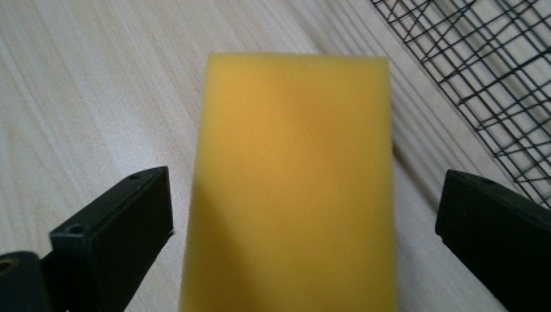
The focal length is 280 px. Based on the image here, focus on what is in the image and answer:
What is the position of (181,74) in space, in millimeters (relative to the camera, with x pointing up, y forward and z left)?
(40, 141, 47)

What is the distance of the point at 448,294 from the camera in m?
0.116

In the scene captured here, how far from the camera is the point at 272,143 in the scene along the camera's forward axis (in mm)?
100

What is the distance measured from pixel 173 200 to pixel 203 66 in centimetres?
6.7

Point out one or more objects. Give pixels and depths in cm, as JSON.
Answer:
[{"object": "yellow rectangular foam sponge", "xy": [291, 189], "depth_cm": 9.7}]

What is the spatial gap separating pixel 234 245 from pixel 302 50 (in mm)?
98

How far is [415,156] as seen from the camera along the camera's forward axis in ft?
0.419

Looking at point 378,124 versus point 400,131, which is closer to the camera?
point 378,124

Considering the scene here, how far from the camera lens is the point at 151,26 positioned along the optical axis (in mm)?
147

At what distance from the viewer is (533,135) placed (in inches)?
5.00

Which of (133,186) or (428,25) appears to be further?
(428,25)

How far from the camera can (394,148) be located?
129mm

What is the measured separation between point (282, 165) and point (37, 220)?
0.119 m

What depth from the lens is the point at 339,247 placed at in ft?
0.303

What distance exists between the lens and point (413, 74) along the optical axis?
0.135 meters

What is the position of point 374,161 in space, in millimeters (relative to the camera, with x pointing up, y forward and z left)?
(-2, 98, -35)

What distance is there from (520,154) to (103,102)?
0.198m

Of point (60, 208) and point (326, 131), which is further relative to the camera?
point (60, 208)
